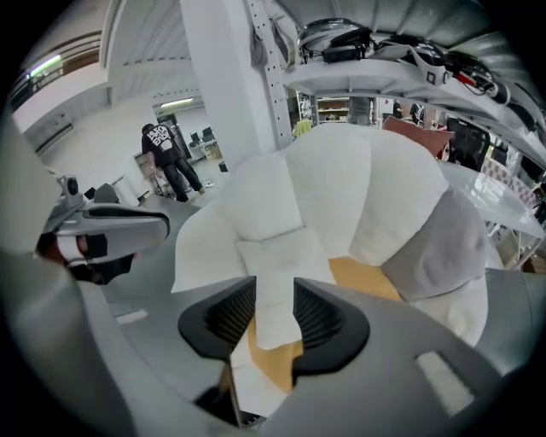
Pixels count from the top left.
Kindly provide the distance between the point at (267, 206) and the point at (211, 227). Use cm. 15.8 cm
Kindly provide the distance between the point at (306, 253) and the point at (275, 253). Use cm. 6.9 cm
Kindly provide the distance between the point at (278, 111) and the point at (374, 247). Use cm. 52.2 cm
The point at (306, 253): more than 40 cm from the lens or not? No
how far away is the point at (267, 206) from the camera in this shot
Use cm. 32.5 cm
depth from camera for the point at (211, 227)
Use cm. 31.7 cm
